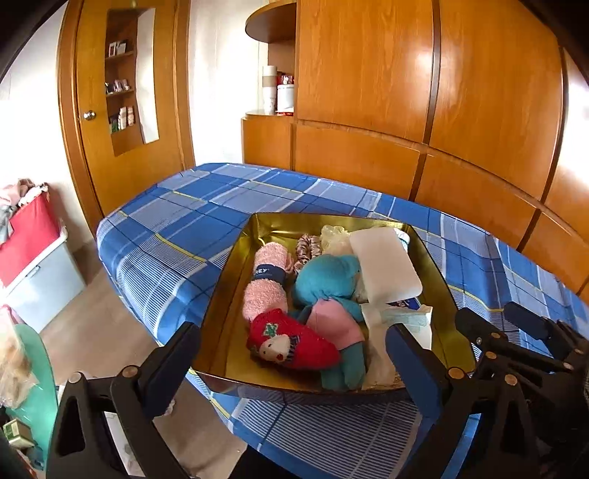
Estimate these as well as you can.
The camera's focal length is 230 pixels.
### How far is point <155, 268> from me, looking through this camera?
Looks like 314mm.

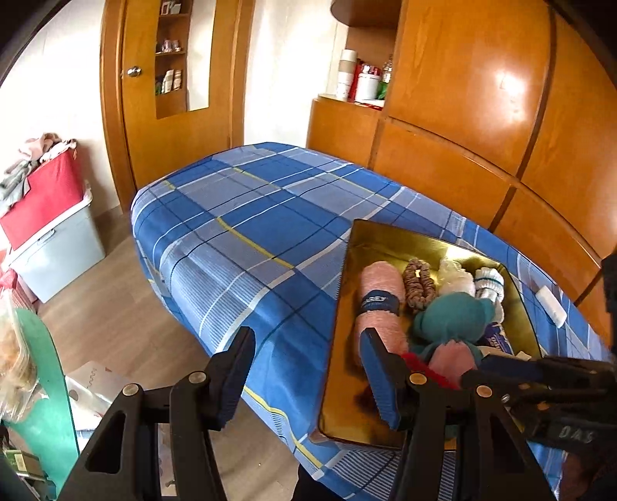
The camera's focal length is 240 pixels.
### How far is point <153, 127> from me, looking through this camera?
Looks like 1002mm.

